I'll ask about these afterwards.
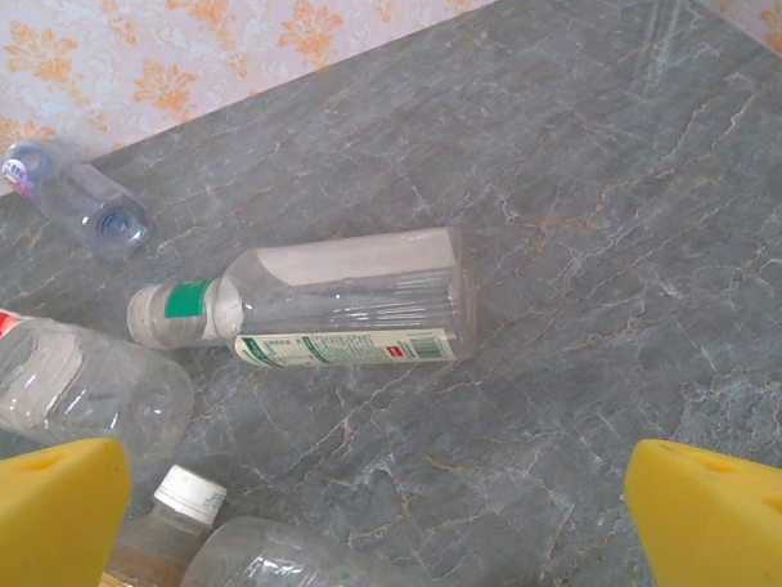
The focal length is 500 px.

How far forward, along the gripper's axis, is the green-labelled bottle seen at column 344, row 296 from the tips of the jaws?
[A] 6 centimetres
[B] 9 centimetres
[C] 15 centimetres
C
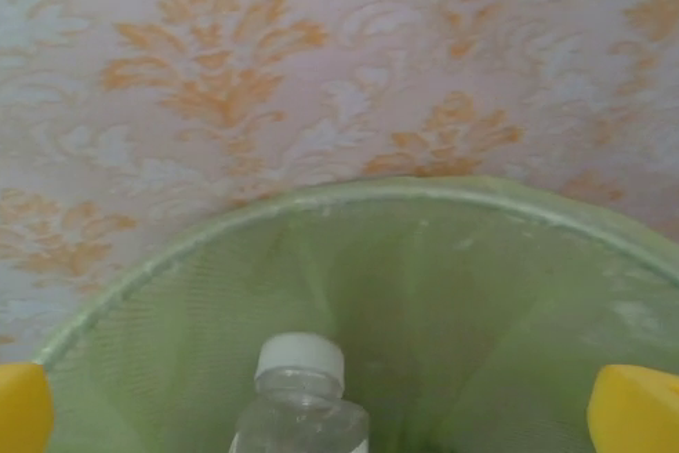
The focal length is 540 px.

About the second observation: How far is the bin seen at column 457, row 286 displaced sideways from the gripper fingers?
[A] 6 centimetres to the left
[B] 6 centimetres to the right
B
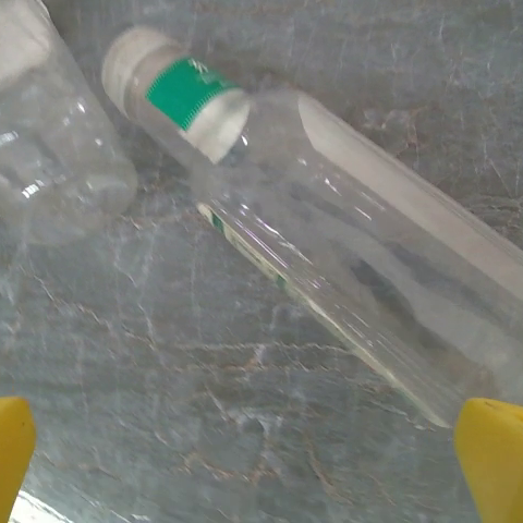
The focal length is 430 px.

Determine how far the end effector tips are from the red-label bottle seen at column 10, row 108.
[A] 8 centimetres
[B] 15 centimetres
B
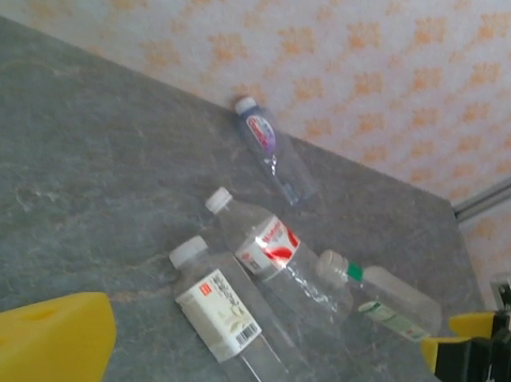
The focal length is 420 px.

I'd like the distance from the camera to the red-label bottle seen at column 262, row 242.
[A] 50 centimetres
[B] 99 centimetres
A
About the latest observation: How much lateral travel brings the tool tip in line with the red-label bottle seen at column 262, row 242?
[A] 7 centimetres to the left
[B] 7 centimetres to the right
A
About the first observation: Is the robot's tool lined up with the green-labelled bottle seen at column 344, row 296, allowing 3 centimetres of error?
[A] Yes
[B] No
B
